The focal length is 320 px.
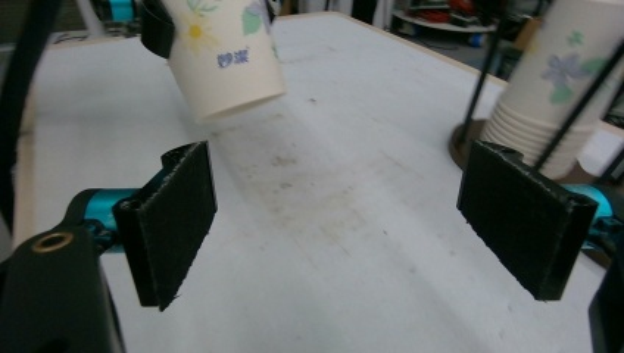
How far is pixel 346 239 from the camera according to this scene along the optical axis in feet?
0.70

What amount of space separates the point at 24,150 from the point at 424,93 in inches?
16.03

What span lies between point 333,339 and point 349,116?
0.23 m

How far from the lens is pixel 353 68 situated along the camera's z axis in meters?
0.43

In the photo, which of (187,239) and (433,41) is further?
(433,41)

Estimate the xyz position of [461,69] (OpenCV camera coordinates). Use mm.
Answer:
(210, -150, 442)

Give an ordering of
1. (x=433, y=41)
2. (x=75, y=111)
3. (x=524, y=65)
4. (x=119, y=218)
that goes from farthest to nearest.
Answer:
(x=433, y=41) → (x=75, y=111) → (x=524, y=65) → (x=119, y=218)

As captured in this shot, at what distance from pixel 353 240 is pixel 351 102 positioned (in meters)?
0.20

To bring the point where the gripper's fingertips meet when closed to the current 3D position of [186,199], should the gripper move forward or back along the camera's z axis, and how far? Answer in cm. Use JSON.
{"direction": "back", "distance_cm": 2.9}

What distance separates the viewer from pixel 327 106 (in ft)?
1.15

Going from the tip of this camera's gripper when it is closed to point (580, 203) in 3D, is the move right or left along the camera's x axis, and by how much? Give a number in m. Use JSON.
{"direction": "right", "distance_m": 0.048}

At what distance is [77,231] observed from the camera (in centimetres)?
6.2

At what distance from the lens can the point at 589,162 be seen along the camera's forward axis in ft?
0.94

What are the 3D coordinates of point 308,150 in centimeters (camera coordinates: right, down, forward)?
(-0.2, -2.4, 28.7)

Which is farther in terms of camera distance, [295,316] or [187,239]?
[295,316]

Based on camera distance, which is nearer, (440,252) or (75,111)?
(440,252)

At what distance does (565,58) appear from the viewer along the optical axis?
0.675 feet

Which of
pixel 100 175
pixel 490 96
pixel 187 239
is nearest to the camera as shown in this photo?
pixel 187 239

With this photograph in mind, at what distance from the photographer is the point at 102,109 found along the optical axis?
0.33 meters

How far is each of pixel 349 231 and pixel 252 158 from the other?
0.364 feet

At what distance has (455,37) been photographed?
2639 mm

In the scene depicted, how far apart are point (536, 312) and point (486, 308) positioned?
0.090 feet

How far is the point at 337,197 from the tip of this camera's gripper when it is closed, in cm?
13.1

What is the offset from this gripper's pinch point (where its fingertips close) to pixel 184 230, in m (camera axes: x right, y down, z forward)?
(-0.041, 0.005, -0.031)

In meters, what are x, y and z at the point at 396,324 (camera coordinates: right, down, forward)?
(0.046, 0.079, 0.171)

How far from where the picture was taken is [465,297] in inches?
7.19

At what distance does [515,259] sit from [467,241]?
5.64 inches
